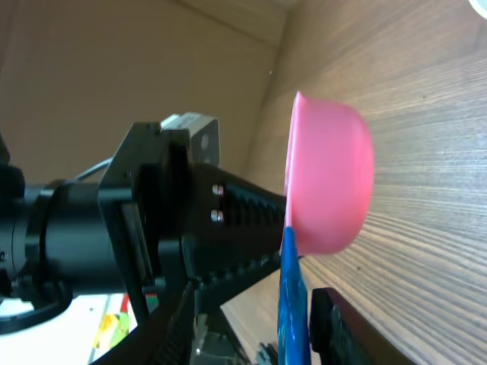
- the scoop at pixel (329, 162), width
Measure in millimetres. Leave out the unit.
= 34
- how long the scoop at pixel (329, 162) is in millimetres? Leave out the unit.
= 63
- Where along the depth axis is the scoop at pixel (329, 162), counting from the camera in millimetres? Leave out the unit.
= 124
